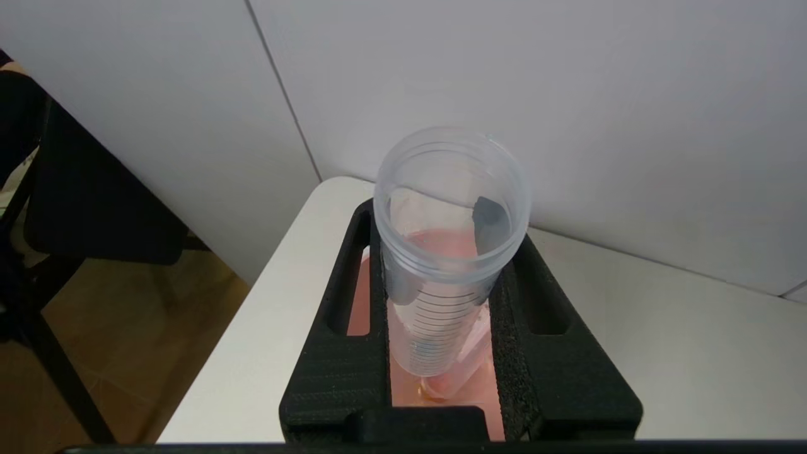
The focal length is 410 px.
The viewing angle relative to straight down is 30°.
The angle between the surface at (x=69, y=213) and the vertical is 0°.
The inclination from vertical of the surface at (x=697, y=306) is 90°.
